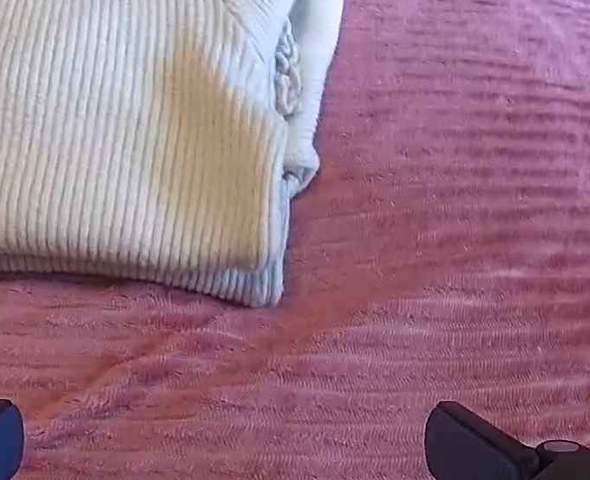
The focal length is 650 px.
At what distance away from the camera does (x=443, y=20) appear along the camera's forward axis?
1.191 ft

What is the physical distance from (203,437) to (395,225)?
0.121 m

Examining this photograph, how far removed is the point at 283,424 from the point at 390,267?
0.265ft

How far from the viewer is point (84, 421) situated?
0.205 meters

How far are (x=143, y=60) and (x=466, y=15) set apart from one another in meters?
0.211

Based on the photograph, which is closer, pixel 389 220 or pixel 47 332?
pixel 47 332

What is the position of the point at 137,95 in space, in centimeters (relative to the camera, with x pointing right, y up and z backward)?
(-6.2, 5.8, -24.9)

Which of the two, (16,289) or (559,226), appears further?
(559,226)

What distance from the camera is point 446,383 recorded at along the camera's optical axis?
0.236m

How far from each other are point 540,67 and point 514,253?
14.0cm

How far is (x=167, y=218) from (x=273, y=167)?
0.143ft

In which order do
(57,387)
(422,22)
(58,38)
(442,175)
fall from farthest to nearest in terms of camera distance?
(422,22)
(442,175)
(58,38)
(57,387)

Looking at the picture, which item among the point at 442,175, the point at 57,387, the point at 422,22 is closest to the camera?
the point at 57,387

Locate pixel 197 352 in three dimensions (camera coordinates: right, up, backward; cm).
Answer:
(-3.5, -4.0, -22.9)

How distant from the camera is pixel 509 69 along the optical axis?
0.346 meters

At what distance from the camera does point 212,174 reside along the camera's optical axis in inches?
9.47

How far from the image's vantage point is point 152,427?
0.684 feet

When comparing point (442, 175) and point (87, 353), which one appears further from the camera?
point (442, 175)

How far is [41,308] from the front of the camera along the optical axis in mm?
229

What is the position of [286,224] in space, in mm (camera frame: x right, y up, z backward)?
(-3, 6, -256)

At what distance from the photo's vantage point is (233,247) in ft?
0.757

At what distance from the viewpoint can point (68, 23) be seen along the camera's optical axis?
0.257 meters

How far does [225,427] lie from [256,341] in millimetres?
36
